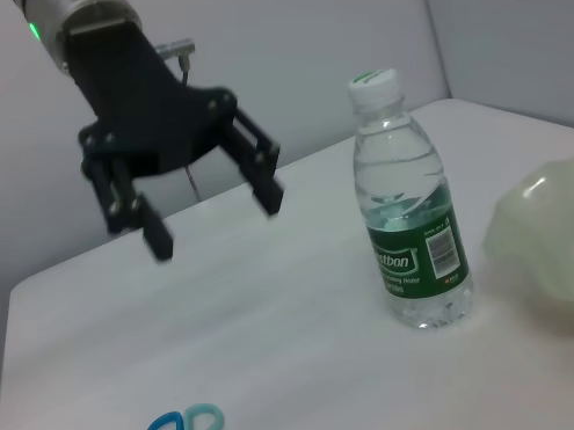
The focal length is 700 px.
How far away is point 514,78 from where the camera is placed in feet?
2.557

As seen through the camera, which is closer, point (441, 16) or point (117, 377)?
point (117, 377)

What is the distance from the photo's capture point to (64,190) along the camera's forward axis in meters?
0.831

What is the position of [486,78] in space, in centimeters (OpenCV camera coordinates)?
(23.2, -16.0, 83.0)

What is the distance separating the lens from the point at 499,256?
0.450 meters

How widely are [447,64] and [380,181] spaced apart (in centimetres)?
49.4

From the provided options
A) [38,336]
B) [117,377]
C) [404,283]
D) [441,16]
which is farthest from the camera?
[441,16]

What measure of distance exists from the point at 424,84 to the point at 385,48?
73mm

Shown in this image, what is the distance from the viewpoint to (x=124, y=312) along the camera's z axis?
664mm

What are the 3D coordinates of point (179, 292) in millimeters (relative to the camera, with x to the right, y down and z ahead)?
(-103, 74, 667)

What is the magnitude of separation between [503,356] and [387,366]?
7.4 cm

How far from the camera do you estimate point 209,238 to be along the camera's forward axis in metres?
0.762

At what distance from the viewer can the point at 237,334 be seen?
56.7 centimetres

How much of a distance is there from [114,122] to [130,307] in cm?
33.6

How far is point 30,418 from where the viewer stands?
552mm

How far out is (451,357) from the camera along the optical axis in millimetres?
460

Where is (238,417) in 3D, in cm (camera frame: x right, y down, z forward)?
(-3.3, 13.6, 47.3)

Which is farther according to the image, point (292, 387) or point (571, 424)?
point (292, 387)

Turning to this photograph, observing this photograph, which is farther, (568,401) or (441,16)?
(441,16)

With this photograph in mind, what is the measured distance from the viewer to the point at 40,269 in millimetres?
848

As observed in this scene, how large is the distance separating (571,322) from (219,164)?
1.779 ft

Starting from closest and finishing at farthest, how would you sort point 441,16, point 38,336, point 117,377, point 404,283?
point 404,283 < point 117,377 < point 38,336 < point 441,16

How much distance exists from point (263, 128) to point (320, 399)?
1.623 feet
